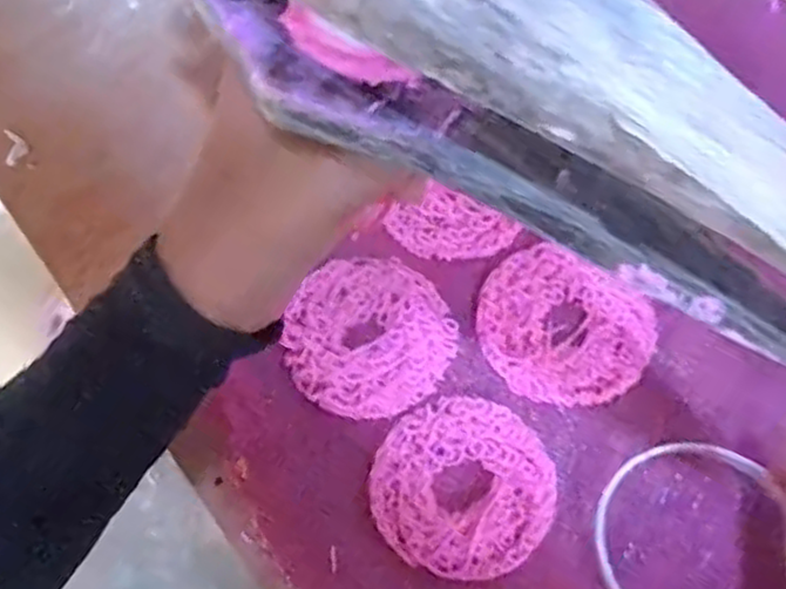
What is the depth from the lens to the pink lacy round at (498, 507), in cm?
36.4
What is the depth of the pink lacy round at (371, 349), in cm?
37.8
